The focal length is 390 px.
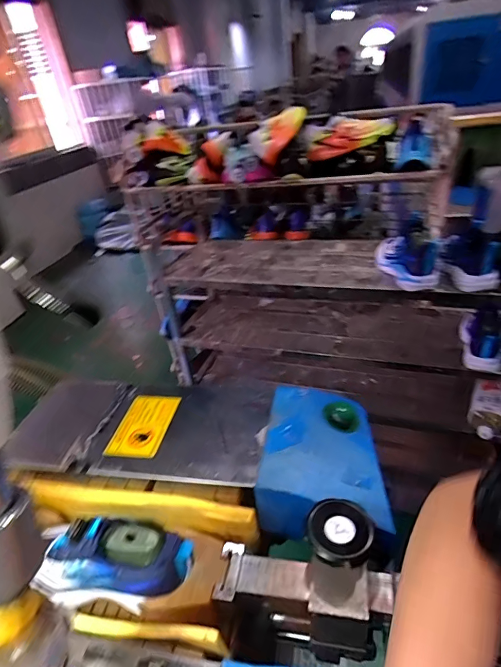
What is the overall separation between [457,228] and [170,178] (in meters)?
1.132

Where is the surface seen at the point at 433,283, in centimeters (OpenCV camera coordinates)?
(39.3, -10.6, 83.7)

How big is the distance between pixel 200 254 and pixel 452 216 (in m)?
1.023

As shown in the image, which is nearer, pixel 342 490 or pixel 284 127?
pixel 342 490

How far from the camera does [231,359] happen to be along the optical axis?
1.368 meters

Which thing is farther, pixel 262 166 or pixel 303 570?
pixel 262 166

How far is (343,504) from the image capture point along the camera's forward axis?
1.446 ft

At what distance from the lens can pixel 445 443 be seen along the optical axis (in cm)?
124.0

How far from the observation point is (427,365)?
969mm

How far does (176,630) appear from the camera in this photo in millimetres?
392

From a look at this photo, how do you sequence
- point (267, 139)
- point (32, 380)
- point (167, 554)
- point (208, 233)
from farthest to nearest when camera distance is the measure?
point (208, 233) > point (267, 139) > point (32, 380) > point (167, 554)

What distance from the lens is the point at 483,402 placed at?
100.8 centimetres

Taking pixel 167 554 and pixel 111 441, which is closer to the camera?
pixel 167 554

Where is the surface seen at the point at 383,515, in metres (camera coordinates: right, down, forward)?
(0.165, 0.225, 0.484)

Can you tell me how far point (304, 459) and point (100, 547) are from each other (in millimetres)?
270

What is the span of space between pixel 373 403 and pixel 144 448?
0.836m

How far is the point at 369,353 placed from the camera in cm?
101.9

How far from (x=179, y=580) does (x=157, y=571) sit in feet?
0.112

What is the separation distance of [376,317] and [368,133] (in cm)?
52.0

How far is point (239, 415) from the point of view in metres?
0.615

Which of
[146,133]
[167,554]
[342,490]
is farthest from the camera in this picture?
[146,133]

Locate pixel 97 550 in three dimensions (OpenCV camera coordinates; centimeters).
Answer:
(-17.2, 24.5, 44.2)

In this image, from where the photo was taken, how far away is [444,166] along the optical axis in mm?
976
